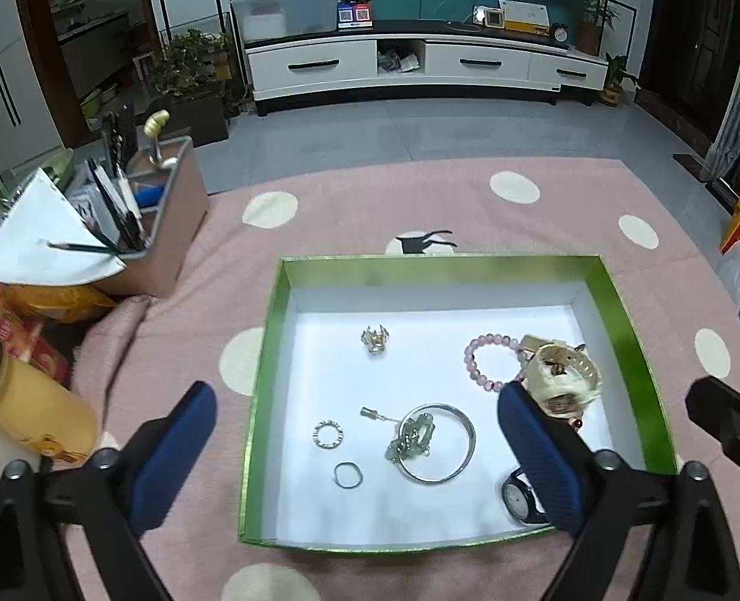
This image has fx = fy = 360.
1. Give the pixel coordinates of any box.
(621,315)
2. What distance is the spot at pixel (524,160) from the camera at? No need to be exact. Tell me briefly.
The spot at pixel (524,160) is at a depth of 494mm.
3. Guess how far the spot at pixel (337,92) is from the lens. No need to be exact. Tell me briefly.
The camera depth at the spot at pixel (337,92) is 1585mm.
